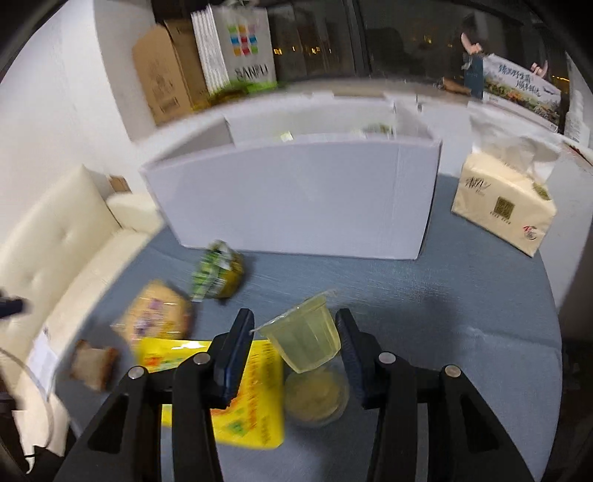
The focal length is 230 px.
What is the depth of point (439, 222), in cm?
22.9
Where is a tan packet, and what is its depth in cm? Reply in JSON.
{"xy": [158, 315], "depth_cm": 18.4}
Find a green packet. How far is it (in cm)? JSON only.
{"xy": [219, 271], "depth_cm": 19.7}
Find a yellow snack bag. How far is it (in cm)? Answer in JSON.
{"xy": [261, 395], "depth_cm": 13.5}
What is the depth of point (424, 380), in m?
0.063
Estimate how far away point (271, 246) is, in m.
0.235
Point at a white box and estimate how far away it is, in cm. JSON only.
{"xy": [293, 193], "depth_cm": 18.0}
